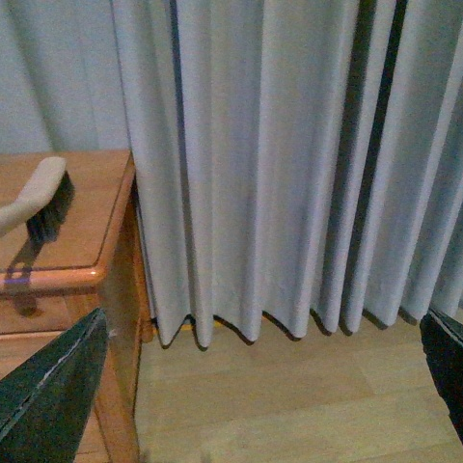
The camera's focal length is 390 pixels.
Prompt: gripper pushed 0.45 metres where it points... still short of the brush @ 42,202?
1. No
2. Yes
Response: 1. No

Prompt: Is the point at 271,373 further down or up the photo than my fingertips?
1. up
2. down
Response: 2. down

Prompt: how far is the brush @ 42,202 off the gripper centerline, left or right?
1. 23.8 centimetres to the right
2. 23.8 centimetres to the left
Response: 2. 23.8 centimetres to the left

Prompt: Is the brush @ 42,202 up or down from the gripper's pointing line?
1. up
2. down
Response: 2. down

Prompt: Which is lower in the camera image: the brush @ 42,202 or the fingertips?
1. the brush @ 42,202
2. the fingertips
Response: 2. the fingertips

